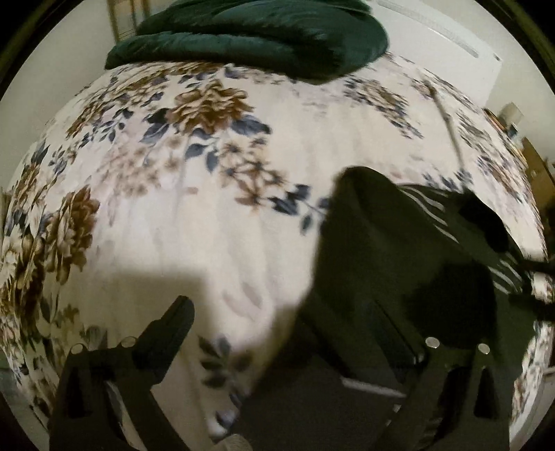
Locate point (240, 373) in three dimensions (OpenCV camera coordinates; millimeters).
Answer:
(-32, 114, 148)

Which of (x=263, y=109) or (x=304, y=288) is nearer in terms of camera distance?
(x=304, y=288)

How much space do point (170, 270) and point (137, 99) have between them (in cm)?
37.5

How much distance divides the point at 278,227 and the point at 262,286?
0.059m

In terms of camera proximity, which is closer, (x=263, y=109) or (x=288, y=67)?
(x=263, y=109)

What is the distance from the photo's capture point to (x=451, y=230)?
21.3 centimetres

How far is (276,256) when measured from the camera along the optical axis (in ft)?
0.638

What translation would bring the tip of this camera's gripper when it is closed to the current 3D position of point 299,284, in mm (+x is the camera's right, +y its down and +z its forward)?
(18, 9, 56)

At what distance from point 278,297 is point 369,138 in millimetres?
266

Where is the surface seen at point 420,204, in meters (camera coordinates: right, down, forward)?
(0.175, -0.039, 0.219)

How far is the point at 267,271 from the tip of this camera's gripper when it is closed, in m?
0.059

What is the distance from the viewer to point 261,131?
0.261 metres

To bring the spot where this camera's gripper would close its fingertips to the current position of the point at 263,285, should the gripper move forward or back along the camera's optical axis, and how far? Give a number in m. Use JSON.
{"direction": "forward", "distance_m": 0.052}

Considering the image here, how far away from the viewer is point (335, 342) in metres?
0.161

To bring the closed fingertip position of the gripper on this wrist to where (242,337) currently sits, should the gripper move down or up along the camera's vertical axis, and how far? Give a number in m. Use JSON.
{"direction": "down", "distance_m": 0.050}

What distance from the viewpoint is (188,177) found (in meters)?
0.219

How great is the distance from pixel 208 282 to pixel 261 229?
7.0 centimetres

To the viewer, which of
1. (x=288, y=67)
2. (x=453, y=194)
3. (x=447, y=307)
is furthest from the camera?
(x=288, y=67)

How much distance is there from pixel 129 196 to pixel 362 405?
1.091 ft

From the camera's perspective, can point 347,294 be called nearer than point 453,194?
Yes

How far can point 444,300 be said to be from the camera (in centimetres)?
17.2

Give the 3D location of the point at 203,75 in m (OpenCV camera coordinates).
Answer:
(-0.161, -0.338, 0.330)

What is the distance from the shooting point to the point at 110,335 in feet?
0.452

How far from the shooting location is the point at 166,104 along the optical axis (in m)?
0.280

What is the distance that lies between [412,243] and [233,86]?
38.0 cm

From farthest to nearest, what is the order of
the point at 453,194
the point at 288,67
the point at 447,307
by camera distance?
the point at 288,67
the point at 453,194
the point at 447,307

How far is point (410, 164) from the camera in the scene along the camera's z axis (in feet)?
0.881
